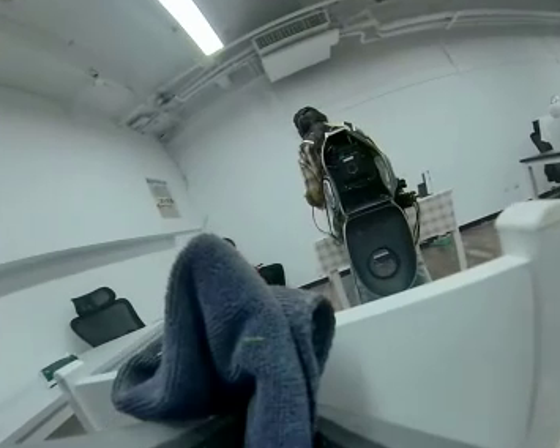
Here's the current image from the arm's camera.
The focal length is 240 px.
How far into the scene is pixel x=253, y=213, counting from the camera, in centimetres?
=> 338.1
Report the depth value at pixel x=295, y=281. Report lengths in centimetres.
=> 327.4
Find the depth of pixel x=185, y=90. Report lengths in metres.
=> 2.861
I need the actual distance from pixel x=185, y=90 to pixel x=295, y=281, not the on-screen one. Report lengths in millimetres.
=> 2892
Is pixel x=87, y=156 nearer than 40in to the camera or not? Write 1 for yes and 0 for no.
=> 0
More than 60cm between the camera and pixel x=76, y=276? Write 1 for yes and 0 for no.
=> 1
